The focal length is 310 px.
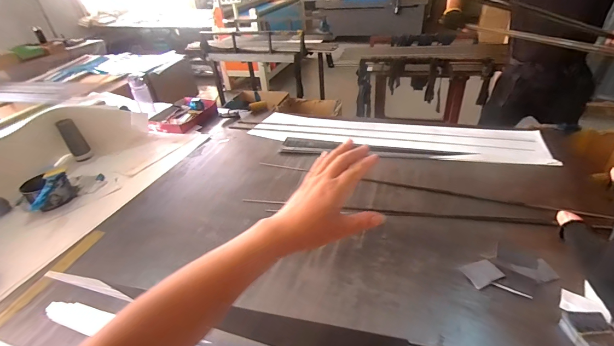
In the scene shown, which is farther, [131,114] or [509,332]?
[131,114]

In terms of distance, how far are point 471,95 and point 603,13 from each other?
0.726m

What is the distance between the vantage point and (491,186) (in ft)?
3.502

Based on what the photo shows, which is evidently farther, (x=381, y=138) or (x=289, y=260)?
(x=381, y=138)

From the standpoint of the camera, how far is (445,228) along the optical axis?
0.851m

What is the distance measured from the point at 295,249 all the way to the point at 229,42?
8.677ft

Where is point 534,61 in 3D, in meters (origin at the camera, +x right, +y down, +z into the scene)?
(1.098, -0.539, 1.490)

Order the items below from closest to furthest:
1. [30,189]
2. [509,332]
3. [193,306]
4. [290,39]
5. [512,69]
[193,306] → [509,332] → [30,189] → [512,69] → [290,39]

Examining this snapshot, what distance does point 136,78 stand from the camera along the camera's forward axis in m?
1.661

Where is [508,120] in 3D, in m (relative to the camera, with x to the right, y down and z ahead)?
(1.099, -0.288, 1.684)

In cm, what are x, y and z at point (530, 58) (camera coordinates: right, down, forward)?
(107.8, -55.3, 149.1)

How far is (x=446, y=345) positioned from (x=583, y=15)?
5.153ft

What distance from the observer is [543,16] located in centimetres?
139.8

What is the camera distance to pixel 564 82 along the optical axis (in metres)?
1.489

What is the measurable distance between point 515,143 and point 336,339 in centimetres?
99.2

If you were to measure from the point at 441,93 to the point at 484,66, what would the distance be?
0.695m

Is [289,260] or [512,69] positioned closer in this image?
[289,260]

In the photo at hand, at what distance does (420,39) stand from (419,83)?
339 mm

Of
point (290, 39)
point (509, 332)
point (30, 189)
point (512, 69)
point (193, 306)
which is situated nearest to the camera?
point (193, 306)

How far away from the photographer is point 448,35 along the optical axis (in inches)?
90.50

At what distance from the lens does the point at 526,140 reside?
3.847 feet

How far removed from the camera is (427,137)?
126.1 cm

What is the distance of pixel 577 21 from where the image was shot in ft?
4.463
